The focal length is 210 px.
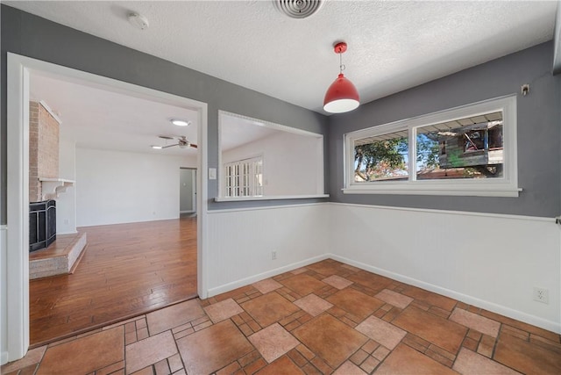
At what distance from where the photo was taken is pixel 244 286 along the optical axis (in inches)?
104

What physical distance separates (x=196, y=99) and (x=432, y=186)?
9.53ft

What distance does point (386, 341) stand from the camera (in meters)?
1.69

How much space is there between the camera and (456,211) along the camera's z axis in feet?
7.59

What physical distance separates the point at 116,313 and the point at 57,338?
0.41m

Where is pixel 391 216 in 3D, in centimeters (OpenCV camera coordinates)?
(149, 39, 284)

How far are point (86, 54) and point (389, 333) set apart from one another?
3.44 metres

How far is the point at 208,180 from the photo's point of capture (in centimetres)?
235

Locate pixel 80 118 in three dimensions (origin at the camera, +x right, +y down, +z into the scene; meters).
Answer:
(-3.70, -1.26, 3.90)

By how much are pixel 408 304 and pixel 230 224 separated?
211 centimetres

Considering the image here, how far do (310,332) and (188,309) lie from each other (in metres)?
1.24

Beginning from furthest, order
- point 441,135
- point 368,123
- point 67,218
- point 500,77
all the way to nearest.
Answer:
point 67,218 → point 368,123 → point 441,135 → point 500,77

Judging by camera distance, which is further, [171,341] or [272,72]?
[272,72]

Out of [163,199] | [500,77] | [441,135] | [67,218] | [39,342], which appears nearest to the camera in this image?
[39,342]

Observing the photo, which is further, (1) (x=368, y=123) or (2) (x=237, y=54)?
(1) (x=368, y=123)

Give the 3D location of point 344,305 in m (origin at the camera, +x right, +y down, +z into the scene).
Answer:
(0.66, 1.23, 2.21)

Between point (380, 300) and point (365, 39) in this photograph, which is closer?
point (365, 39)

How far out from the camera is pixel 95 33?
5.77ft

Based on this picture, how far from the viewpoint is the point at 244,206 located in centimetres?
266

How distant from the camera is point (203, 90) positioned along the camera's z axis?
2365 millimetres

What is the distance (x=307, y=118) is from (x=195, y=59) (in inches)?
72.1

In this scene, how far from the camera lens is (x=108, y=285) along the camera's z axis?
2631mm

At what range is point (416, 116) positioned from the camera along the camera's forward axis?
264 centimetres
